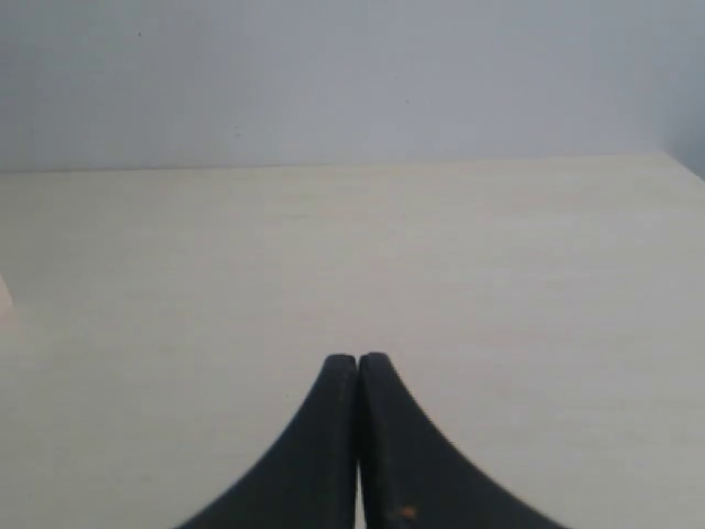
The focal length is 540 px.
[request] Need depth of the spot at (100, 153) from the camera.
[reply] roughly 0.688 meters
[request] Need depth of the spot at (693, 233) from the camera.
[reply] roughly 0.533 meters
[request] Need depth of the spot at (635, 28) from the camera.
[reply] roughly 0.605 meters
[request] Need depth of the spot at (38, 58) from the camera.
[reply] roughly 0.624 meters
